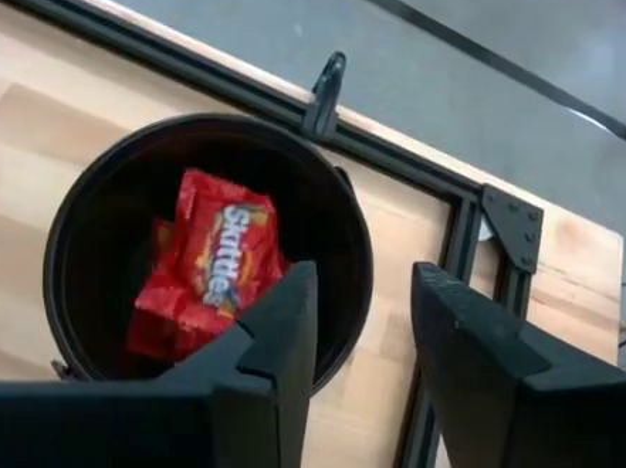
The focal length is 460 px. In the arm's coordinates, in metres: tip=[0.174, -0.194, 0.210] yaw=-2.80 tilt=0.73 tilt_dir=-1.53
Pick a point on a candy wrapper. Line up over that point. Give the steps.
Candy wrapper: pixel (222, 264)
Going straight down, the gripper lands at: (262, 340)
Error right in the image ≈ -0.032 m
Error up in the image ≈ 0.036 m
Image right, in the arm's axes = (cos(yaw), sin(yaw)) = (cos(-2.80), sin(-2.80)) = (-0.942, -0.335)
Image up, in the arm's axes = (-sin(yaw), cos(yaw)) = (0.335, -0.942)
Move = error right × image right + error up × image up = -0.032 × (-0.942, -0.335) + 0.036 × (0.335, -0.942) = (0.042, -0.023) m
New position = tip + move = (0.174, -0.194) + (0.042, -0.023) = (0.216, -0.217) m
Distance to move = √(0.042² + (-0.023)²) = 0.048 m
Lined up before moving (within 0.02 m)? 0.048 ≥ 0.02, so no
